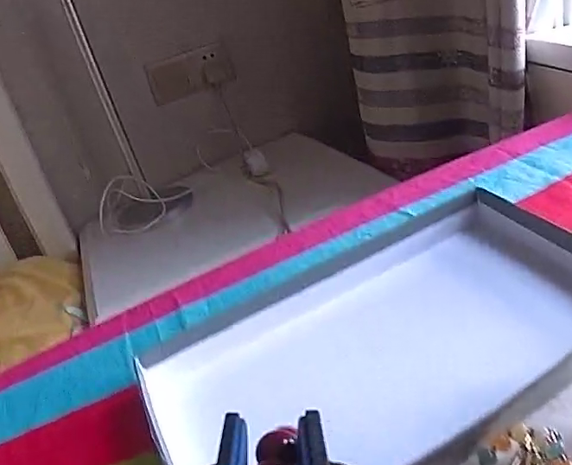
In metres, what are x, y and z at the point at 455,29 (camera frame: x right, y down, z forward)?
(0.277, -0.339, 0.805)

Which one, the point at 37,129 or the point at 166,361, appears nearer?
the point at 166,361

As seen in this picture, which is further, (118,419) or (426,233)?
(426,233)

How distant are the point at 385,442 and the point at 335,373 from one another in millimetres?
62

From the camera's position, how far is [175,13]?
97.3cm

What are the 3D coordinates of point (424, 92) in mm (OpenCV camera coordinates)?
(229, -236, 849)

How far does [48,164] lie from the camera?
0.97m

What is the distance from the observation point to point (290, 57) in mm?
1097

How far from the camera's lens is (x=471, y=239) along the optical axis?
392mm

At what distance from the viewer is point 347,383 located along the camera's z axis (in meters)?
0.30

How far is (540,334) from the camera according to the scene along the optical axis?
0.29 m

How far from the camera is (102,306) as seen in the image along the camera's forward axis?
0.74 metres

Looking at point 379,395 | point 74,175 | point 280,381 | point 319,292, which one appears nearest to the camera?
point 379,395

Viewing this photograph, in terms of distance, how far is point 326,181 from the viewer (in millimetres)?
895

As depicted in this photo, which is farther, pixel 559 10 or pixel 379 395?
pixel 559 10

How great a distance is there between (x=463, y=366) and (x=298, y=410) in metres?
0.10

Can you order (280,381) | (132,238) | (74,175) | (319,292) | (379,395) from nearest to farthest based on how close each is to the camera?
(379,395), (280,381), (319,292), (132,238), (74,175)

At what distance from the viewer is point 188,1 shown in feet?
3.19

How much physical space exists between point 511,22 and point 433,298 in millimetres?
467

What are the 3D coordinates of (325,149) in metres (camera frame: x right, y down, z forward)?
(0.076, -0.161, 1.028)

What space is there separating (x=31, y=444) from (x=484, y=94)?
0.81m

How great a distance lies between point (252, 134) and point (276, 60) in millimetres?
168

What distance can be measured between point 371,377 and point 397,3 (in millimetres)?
693
